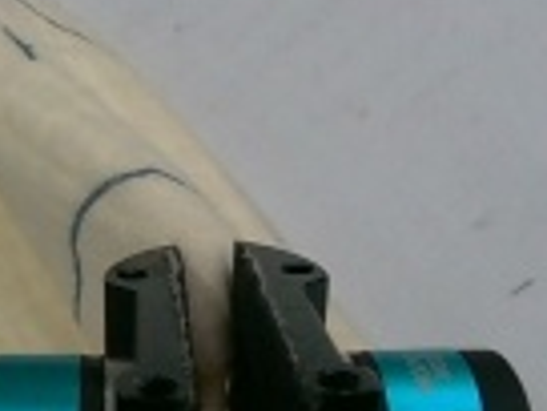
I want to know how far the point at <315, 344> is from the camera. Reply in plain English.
About 8.4 cm.
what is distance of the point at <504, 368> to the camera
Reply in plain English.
8.7 cm from the camera.
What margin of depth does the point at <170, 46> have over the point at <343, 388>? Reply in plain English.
by 12.5 cm
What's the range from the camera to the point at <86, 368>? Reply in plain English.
The camera is 8.3 cm from the point at <86, 368>.
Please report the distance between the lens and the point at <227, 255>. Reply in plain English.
Looks like 12.4 cm.
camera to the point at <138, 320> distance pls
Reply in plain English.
The depth is 8.8 cm.
